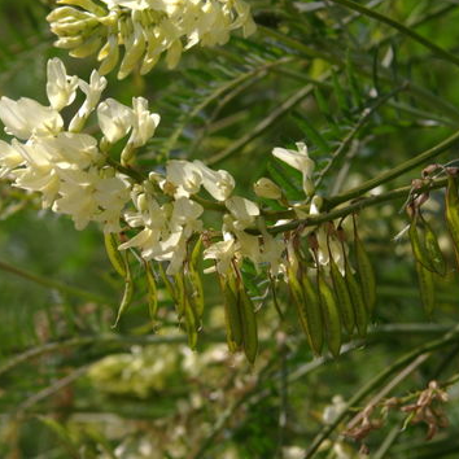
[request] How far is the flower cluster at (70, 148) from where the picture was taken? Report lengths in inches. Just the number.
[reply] 12.3
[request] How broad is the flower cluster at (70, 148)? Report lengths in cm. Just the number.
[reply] 3.6
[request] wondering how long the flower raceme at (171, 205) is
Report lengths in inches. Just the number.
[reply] 3.8
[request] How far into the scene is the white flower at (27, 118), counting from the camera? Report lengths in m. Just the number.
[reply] 0.319
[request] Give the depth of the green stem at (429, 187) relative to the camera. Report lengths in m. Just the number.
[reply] 0.300
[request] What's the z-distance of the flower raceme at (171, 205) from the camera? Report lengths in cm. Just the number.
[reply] 31.4
